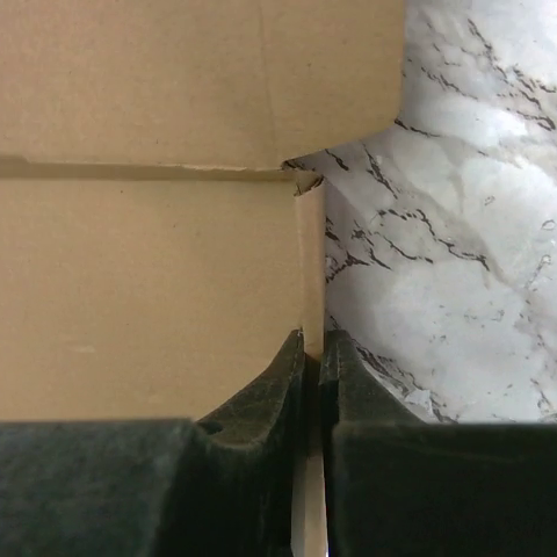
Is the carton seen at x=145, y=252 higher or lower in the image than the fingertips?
higher
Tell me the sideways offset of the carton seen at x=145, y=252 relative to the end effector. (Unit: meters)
left: 0.056
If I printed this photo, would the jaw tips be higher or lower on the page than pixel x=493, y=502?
higher
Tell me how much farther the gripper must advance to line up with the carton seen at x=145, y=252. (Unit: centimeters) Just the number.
2.1
